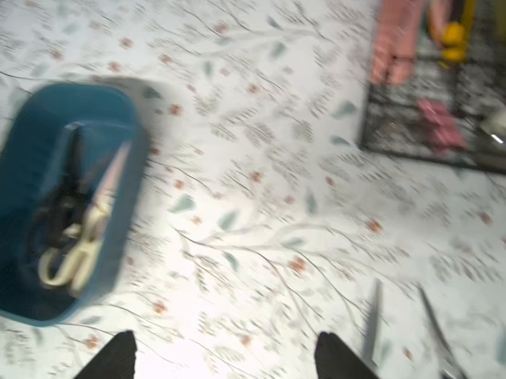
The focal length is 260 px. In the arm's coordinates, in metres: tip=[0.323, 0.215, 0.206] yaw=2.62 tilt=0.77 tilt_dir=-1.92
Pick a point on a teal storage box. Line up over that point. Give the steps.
Teal storage box: at (1, 284)
Spot straight below the gripper: (259, 303)
Error right in the image: about -0.297 m
Error up in the image: about 0.015 m
Image right, in the arm's axes = (cos(yaw), sin(yaw)) = (cos(2.62), sin(2.62)) = (-0.867, 0.498)
Image up, in the arm's axes = (-sin(yaw), cos(yaw)) = (-0.498, -0.867)
Move = error right * image right + error up * image up = -0.297 * (-0.867, 0.498) + 0.015 * (-0.498, -0.867) = (0.250, -0.161) m
Goal = tip + move = (0.323, 0.215) + (0.250, -0.161) = (0.573, 0.054) m
Length of the move = sqrt(0.250^2 + (-0.161)^2) = 0.297 m
Lined up before the move (within 0.02 m)? 0.297 >= 0.02, so no
